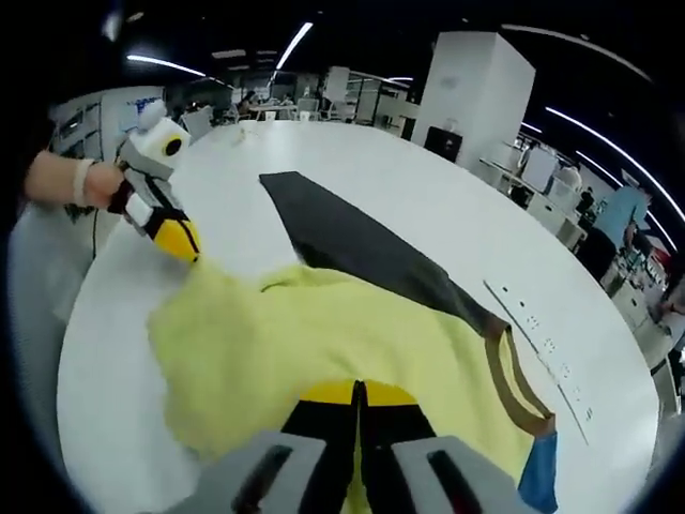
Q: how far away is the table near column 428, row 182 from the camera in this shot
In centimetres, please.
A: approximately 55.4 centimetres
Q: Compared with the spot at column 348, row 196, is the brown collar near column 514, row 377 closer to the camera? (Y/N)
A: Y
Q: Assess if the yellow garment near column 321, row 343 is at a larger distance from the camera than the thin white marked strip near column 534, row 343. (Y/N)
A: N
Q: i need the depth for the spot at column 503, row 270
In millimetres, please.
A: approximately 307 millimetres
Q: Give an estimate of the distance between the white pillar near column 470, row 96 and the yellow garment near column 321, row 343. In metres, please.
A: approximately 2.790 metres
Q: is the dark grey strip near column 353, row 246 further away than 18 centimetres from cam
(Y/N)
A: Y
